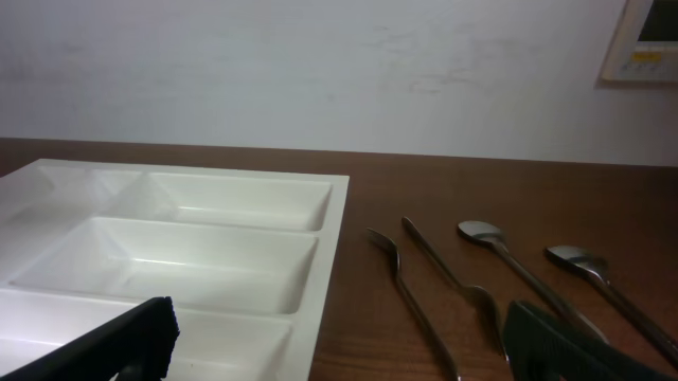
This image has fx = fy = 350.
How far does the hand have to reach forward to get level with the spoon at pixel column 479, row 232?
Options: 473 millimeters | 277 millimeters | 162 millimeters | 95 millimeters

277 millimeters

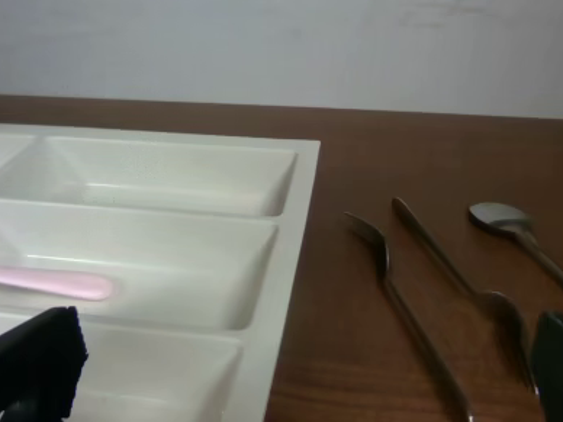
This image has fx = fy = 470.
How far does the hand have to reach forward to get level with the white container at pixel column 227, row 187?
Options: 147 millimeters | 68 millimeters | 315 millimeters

315 millimeters

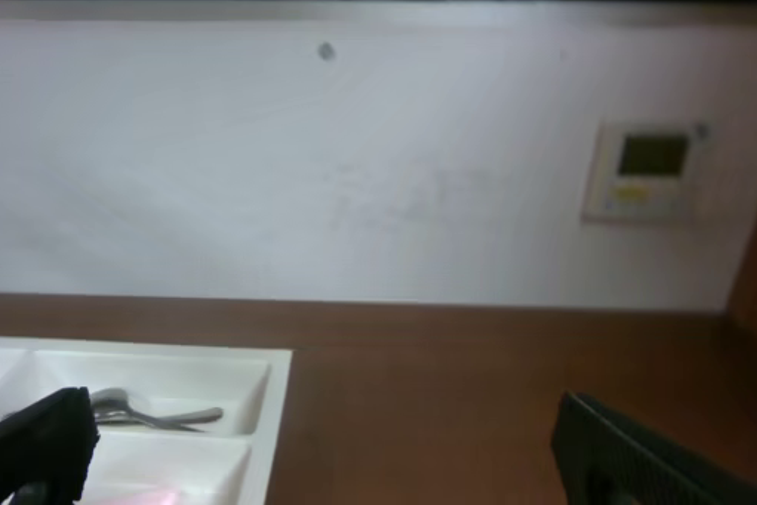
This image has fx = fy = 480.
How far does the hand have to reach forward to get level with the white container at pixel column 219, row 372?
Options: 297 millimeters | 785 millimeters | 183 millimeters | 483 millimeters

297 millimeters

